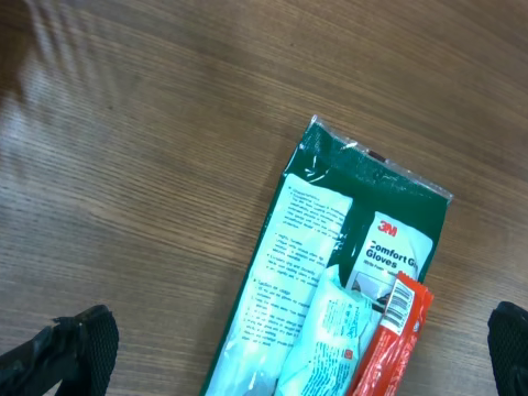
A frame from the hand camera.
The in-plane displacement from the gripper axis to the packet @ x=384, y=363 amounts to 0.050 meters to the right and 0.114 meters down.
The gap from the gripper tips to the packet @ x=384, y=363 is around 0.148 meters.
